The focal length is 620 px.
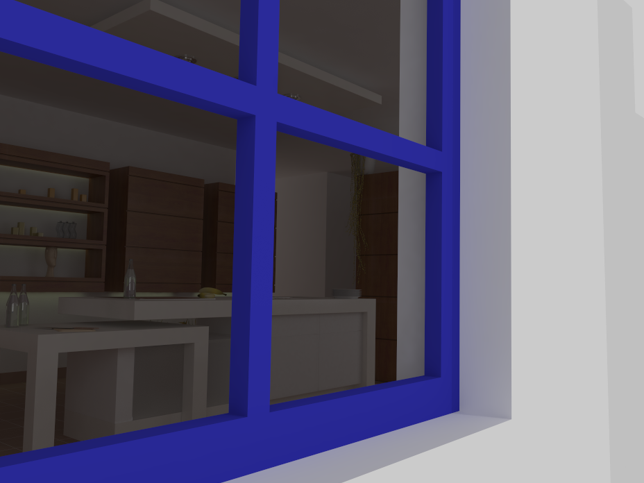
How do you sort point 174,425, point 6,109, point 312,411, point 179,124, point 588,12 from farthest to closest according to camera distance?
point 179,124
point 6,109
point 588,12
point 312,411
point 174,425

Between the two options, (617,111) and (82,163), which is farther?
(82,163)

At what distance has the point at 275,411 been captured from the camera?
0.64 metres

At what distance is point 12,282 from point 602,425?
492 cm

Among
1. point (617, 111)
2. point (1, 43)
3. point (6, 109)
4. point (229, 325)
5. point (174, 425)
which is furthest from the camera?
point (6, 109)

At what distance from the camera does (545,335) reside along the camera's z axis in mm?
998

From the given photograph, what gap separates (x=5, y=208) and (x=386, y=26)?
11.9 ft

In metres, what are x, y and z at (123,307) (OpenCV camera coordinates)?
(-1.06, 0.35, 3.30)

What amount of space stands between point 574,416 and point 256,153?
2.62 feet

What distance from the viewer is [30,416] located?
288cm

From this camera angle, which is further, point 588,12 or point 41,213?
point 41,213

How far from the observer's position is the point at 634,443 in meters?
1.38

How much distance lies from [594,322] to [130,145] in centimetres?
583

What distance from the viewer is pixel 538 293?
979mm

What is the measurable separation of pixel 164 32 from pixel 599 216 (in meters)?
3.04

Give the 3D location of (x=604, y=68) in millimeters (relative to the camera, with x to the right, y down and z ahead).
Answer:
(598, -367, 1296)

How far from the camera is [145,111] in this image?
19.1 feet

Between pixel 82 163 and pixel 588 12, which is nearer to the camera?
pixel 588 12

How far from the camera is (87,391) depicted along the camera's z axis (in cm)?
347

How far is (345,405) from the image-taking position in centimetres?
73

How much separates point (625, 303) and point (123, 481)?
1201 millimetres

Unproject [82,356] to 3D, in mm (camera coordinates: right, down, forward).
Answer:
(-1361, 654, 3528)

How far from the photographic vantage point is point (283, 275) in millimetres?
9133
